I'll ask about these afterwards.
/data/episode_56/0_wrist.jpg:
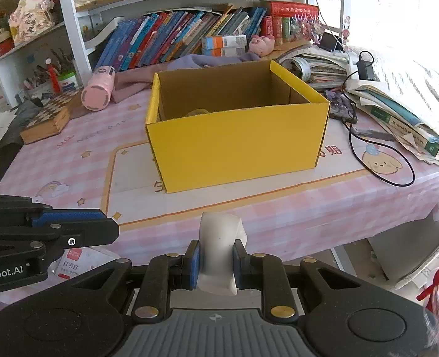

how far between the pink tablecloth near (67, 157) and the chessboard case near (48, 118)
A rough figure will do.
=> 19 centimeters
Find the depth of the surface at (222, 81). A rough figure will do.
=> 44 centimeters
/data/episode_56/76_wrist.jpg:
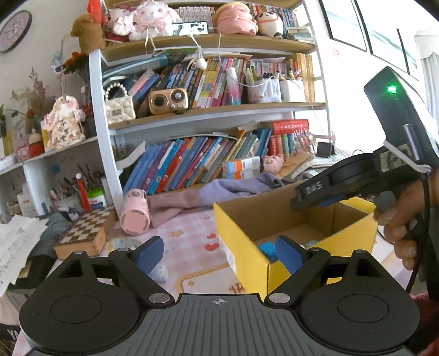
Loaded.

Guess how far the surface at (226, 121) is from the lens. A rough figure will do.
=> 94 centimeters
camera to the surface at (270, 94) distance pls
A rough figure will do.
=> 71 centimeters
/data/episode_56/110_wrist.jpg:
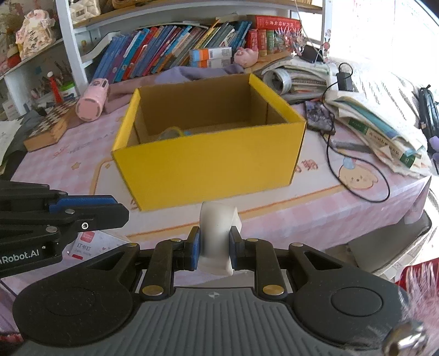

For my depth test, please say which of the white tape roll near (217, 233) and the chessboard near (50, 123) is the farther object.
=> The chessboard
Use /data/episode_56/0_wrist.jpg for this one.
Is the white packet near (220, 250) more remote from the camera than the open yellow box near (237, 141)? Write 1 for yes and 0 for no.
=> 0
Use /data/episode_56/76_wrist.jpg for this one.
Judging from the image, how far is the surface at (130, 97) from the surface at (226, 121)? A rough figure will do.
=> 48 centimeters
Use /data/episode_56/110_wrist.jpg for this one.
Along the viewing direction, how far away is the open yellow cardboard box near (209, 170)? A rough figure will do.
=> 26 centimeters
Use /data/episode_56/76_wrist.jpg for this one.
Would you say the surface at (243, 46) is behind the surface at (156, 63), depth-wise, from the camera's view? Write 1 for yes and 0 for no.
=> 1
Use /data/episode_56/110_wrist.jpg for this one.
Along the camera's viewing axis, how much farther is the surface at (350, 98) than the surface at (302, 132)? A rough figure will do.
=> 19 centimeters
